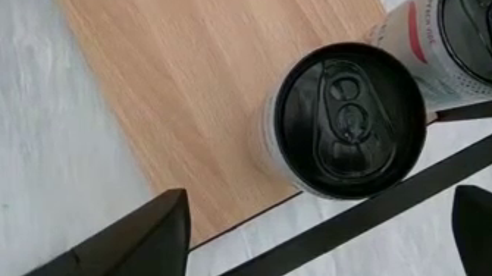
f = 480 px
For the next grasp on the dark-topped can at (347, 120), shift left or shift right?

right

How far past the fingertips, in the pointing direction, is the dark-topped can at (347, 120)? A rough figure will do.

2 in

